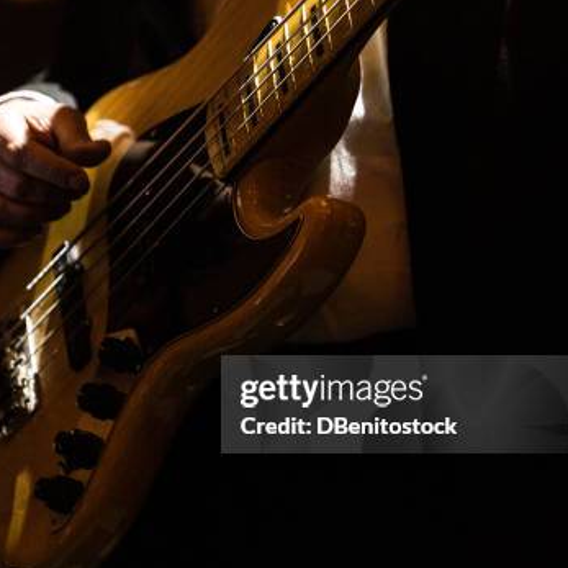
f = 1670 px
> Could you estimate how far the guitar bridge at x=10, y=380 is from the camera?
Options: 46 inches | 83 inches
46 inches
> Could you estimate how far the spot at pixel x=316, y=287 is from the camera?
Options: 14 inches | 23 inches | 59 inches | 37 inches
37 inches
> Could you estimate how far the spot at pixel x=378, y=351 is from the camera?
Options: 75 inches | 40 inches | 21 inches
40 inches
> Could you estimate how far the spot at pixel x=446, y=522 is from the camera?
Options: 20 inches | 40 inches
40 inches
